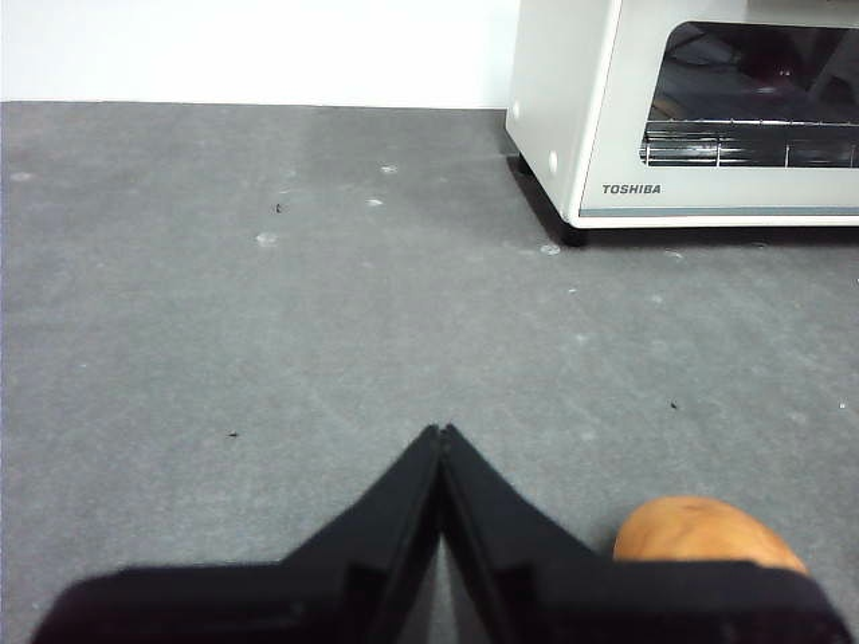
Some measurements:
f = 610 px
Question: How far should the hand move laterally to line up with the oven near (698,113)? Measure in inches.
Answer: right by 6.4 in

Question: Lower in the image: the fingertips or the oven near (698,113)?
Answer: the fingertips

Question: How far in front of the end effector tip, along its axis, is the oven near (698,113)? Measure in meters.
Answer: 0.304 m

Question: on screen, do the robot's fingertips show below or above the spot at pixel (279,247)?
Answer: below

